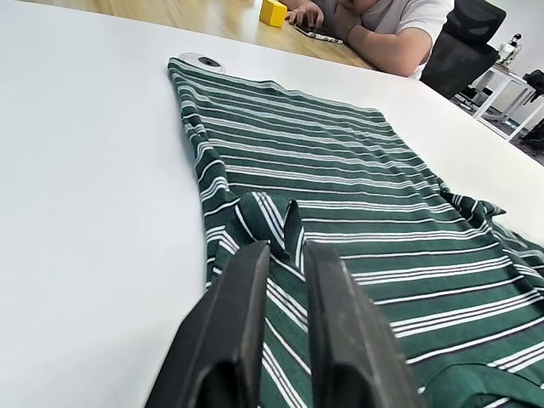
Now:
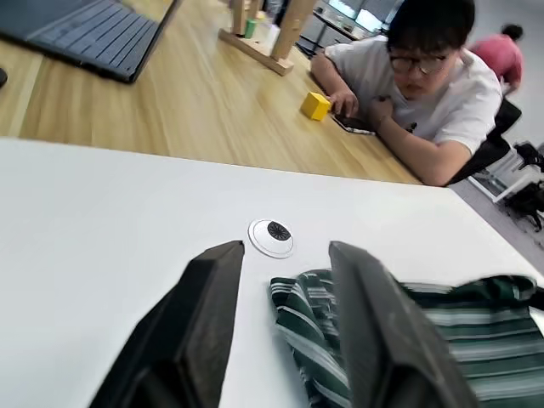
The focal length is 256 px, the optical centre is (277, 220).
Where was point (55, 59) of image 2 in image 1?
out of view
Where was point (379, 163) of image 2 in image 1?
[342, 59]
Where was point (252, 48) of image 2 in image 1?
out of view
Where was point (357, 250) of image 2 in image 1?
on the gripper
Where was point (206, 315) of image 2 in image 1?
on the gripper
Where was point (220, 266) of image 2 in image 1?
on the gripper
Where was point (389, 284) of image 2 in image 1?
on the gripper
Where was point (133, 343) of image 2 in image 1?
on the gripper
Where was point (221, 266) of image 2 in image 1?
on the gripper
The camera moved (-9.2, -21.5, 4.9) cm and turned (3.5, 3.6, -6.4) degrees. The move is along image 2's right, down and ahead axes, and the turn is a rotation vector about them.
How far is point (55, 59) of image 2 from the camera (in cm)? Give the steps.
In image 1: out of view, so can't triangulate
Estimated depth ≈ 33.1 cm
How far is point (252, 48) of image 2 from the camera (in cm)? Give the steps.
In image 1: out of view, so can't triangulate
Estimated depth ≈ 73.5 cm
